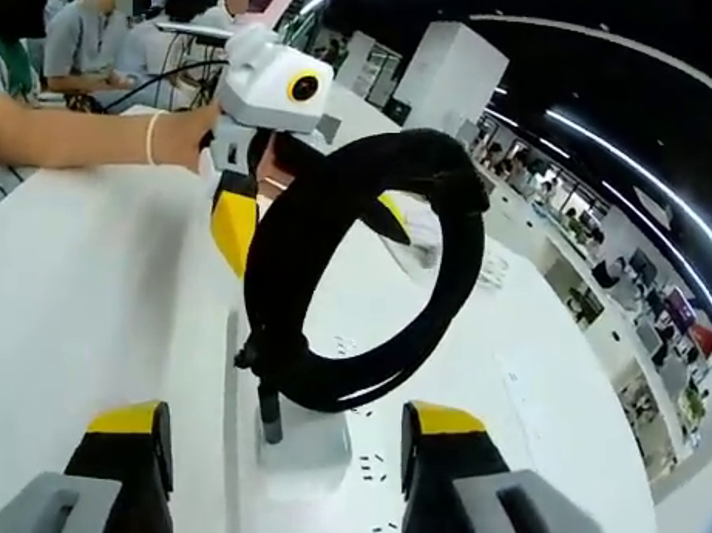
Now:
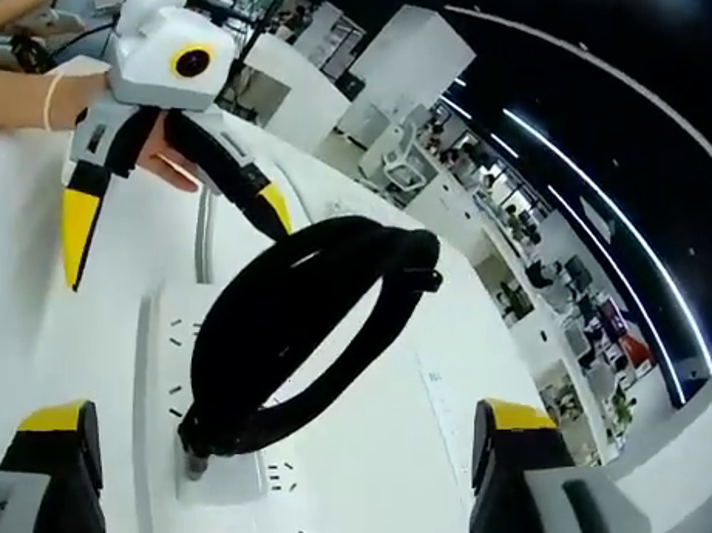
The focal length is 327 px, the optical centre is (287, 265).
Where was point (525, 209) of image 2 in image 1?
[585, 210]
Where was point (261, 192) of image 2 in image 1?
moved
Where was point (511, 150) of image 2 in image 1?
[562, 151]
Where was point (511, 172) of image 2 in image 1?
[566, 174]
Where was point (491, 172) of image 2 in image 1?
[547, 178]
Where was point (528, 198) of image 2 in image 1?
[586, 198]
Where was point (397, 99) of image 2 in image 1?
[444, 118]
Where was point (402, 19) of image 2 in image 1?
[432, 37]
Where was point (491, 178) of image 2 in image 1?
[549, 185]
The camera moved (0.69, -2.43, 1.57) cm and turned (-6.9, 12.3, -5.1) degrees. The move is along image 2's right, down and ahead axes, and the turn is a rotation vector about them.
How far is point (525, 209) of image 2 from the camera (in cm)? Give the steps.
Same point in image 1: (585, 210)
Lens distortion: too large to triangulate
Depth by eye ≈ 407.5 cm
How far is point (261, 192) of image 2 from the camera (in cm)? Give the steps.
Same point in image 1: it moved, so can't triangulate
Depth by eye ≈ 23.8 cm
